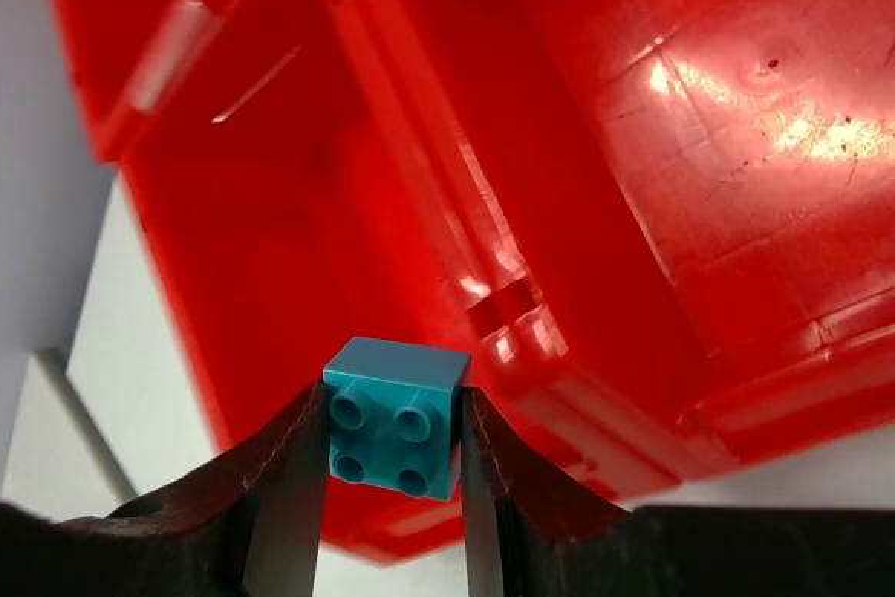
### Q: how far are the fingertips from the small cyan four-stud brick? [cm]
1.3 centimeters

